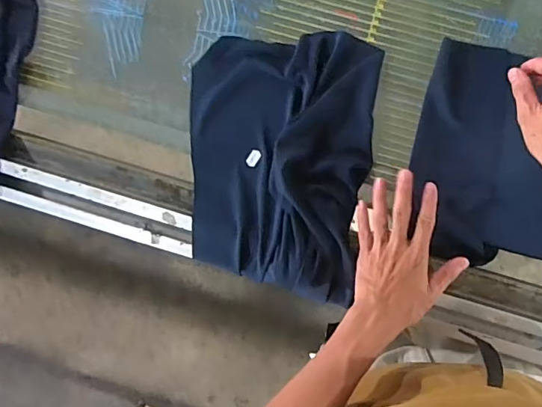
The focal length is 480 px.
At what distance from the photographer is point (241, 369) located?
1.55 m

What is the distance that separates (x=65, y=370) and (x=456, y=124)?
161.4 centimetres

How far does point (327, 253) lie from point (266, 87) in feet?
0.72

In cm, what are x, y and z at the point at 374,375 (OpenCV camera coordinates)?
(12.5, 20.4, 56.1)

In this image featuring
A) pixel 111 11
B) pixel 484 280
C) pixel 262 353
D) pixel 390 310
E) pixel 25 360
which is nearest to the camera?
pixel 390 310

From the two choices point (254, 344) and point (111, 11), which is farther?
point (254, 344)

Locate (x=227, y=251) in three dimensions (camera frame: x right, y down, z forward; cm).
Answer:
(-5.1, 6.0, 61.9)

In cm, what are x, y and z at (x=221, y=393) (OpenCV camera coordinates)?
(-14.6, 59.8, 156.7)

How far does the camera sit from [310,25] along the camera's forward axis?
588mm

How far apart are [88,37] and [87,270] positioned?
1.10 m

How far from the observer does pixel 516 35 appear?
53.1 cm

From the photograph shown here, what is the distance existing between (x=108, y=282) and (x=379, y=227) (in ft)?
4.08

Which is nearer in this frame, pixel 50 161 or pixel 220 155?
pixel 220 155

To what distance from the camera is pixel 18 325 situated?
5.886ft

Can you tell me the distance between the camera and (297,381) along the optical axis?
47.6cm

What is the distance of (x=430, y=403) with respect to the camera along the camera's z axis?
403 mm

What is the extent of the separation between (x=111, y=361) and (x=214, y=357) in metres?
0.34

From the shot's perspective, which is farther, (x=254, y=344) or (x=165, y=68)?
(x=254, y=344)

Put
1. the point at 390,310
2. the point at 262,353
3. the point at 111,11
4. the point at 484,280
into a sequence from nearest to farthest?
the point at 390,310, the point at 484,280, the point at 111,11, the point at 262,353

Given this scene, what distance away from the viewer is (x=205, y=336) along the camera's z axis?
1.55 metres

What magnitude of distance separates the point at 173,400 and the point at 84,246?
0.56 metres

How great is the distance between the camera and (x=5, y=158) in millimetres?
678

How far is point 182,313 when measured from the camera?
5.079 ft
